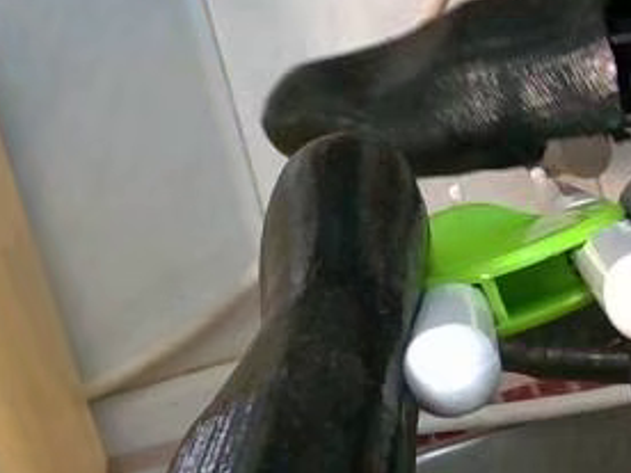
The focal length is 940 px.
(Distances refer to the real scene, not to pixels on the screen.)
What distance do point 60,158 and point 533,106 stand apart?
41.7 centimetres

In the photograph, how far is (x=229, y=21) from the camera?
0.511 m

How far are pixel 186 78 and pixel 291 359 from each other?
1.503ft

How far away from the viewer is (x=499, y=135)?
0.446ft

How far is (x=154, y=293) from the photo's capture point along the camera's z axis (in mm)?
521

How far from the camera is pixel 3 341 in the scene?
1.220ft

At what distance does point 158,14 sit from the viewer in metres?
0.509

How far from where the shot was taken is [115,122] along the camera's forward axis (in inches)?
20.19

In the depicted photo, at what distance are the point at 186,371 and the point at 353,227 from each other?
449mm

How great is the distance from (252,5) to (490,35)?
39.3cm

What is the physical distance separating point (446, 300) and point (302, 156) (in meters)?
0.026

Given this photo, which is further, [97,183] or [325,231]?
[97,183]

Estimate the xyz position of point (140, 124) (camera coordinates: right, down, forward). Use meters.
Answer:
(-0.093, -0.062, 0.513)

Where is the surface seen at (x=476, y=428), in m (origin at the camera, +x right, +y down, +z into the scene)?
(0.079, 0.094, 0.450)

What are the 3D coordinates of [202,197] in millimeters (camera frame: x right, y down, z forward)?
(-60, -22, 518)

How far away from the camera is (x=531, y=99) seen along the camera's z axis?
131 mm

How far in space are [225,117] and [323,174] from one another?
0.424 metres

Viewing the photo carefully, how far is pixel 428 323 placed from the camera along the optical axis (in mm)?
82

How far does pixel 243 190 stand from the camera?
519 millimetres

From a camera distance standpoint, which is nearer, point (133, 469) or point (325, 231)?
point (325, 231)
